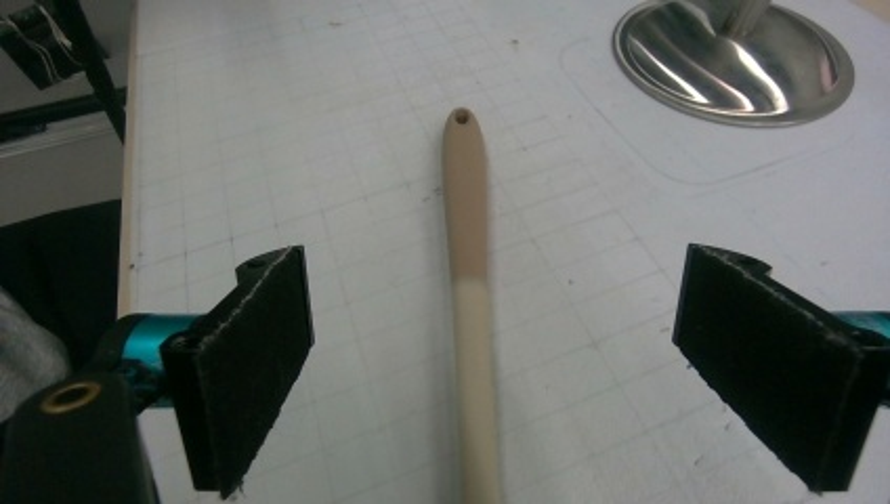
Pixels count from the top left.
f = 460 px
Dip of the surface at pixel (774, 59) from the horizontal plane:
4°
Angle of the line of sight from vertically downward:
34°
